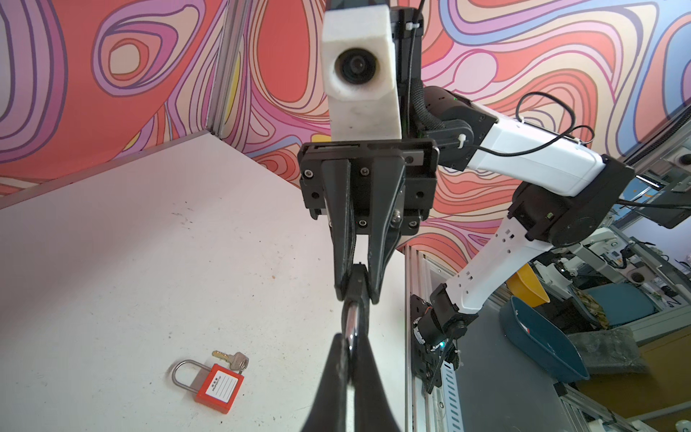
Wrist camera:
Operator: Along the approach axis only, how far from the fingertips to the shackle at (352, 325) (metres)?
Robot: Approx. 0.008 m.
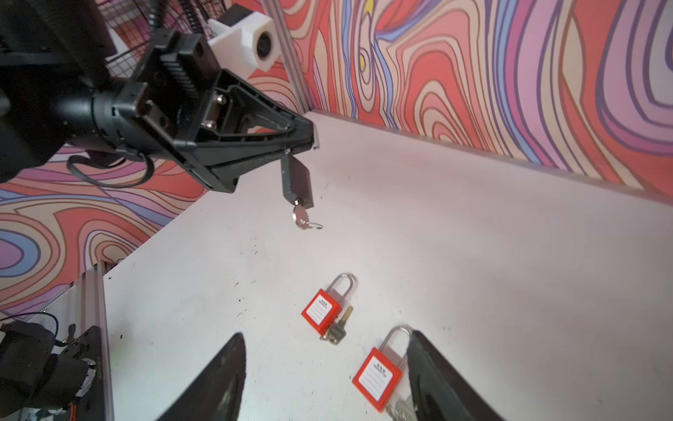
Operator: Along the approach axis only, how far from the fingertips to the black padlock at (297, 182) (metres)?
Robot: Approx. 0.094 m.
